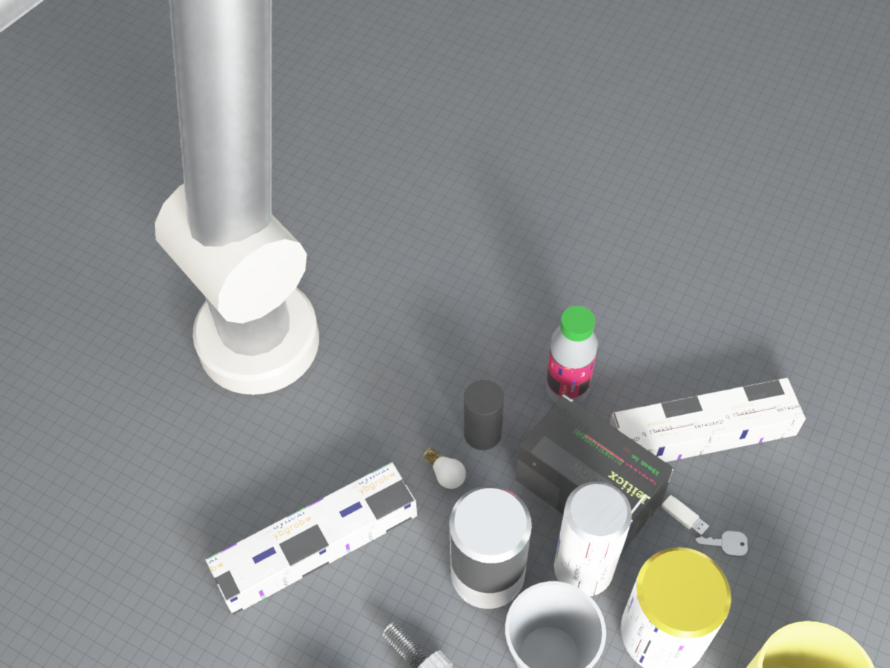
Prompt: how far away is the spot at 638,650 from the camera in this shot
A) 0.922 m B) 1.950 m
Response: A)

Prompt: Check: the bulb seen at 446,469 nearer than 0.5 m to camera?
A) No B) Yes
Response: A)

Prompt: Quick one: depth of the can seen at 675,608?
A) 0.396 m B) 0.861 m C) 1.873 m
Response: B)

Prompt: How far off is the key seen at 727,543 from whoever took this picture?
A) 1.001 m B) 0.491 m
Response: A)

